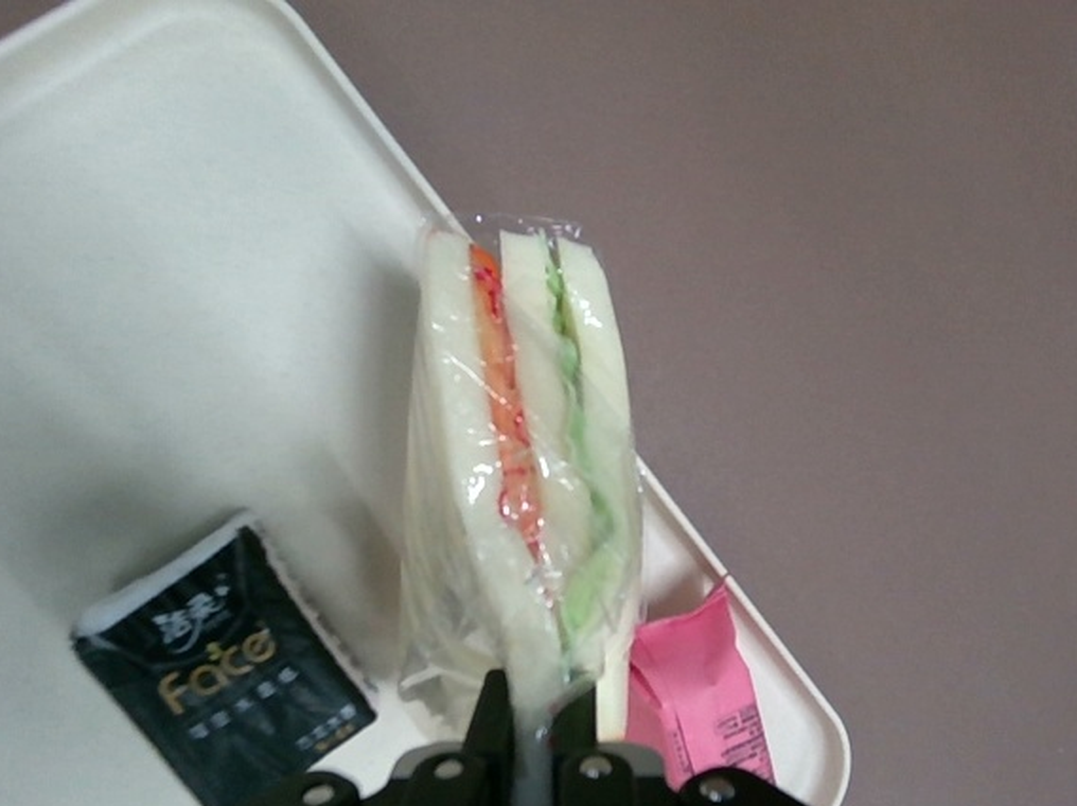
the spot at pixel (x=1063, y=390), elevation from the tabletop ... 0.0 centimetres.
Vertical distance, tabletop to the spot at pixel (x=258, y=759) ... 3.3 centimetres.
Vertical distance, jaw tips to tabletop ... 11.2 centimetres.
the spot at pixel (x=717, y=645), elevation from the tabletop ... 3.4 centimetres.
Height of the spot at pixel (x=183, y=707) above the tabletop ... 3.3 centimetres.
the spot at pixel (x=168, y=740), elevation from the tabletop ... 3.3 centimetres.
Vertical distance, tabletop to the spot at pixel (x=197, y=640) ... 3.3 centimetres.
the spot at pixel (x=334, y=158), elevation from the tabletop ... 0.0 centimetres.
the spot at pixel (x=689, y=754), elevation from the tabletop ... 3.9 centimetres.
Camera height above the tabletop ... 25.9 centimetres.
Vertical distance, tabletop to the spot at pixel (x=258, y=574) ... 3.1 centimetres.
